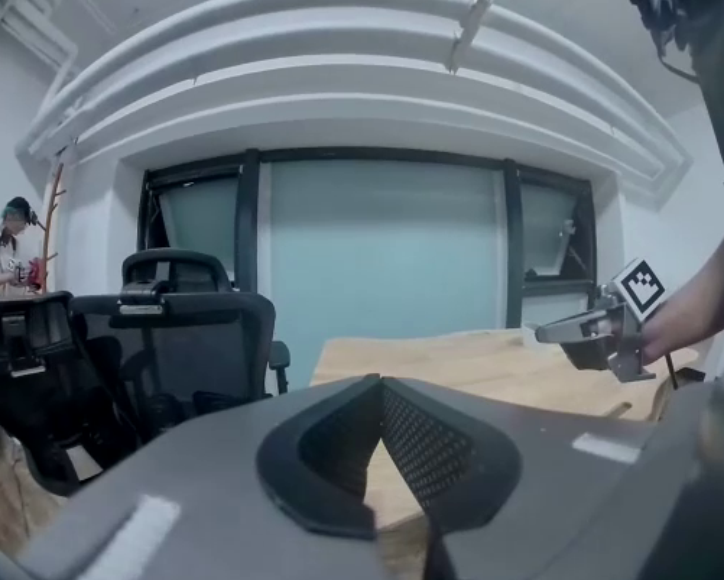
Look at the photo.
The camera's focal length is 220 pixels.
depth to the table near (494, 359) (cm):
68
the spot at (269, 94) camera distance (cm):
87
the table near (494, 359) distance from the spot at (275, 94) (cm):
162
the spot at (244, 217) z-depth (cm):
119
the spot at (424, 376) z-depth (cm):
63
